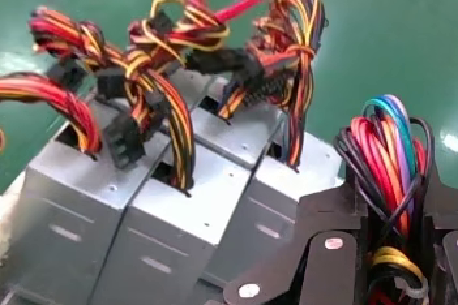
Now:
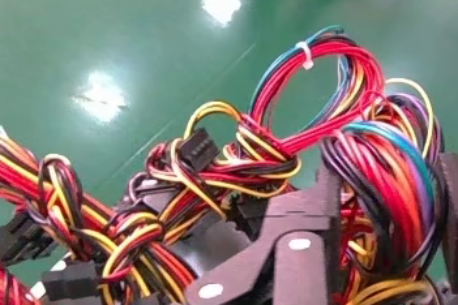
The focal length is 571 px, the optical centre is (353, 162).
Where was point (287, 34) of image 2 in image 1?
out of view
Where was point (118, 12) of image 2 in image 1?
out of view
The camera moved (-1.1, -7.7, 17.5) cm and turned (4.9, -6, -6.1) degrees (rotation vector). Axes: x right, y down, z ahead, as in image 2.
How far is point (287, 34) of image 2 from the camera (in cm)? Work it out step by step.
Same point in image 1: out of view, so can't triangulate
Depth ≈ 221.5 cm
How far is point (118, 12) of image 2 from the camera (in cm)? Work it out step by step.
Same point in image 1: out of view, so can't triangulate
Depth ≈ 187.8 cm
